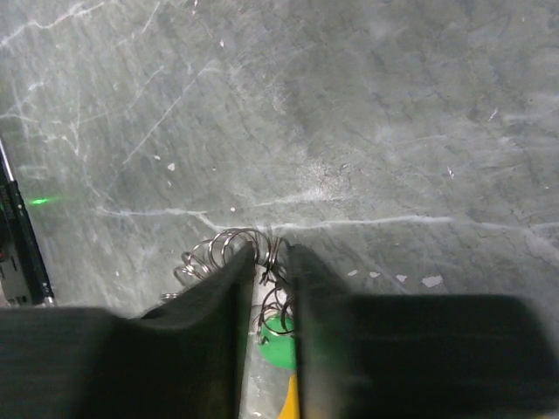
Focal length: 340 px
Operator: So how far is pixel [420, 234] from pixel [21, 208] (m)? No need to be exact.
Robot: 0.36 m
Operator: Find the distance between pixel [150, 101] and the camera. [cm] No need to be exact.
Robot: 19 cm
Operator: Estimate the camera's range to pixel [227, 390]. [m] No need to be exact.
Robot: 0.09 m
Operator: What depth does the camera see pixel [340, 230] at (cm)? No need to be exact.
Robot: 14 cm
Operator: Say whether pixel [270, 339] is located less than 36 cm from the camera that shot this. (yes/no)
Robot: yes
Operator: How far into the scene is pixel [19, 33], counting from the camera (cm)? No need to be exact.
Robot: 27 cm
